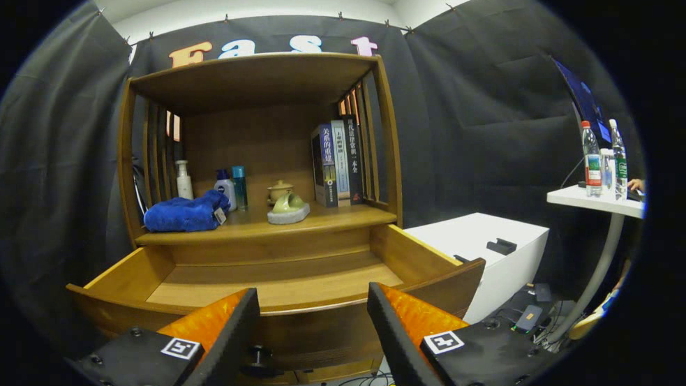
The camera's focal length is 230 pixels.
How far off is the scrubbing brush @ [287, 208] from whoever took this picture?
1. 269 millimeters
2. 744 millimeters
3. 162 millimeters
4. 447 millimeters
4
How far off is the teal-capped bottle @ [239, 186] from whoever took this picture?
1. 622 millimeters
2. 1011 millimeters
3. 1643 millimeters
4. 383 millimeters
1
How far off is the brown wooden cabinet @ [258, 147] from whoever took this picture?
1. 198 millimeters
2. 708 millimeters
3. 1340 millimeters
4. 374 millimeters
2
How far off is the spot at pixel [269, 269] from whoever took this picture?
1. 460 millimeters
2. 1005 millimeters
1
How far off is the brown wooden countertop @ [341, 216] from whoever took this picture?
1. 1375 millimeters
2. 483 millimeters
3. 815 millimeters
2
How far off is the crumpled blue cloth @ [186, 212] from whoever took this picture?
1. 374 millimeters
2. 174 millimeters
1
